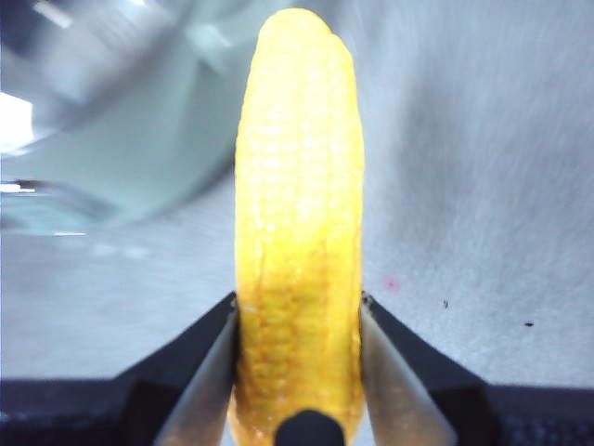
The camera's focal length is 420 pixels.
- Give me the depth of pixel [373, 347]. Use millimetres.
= 109
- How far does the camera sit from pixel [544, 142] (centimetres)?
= 29.1
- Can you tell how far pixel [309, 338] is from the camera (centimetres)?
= 10.9
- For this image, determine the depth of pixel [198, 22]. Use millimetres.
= 182
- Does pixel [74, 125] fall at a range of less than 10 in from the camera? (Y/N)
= Y.
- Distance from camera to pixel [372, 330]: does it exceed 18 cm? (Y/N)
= N.
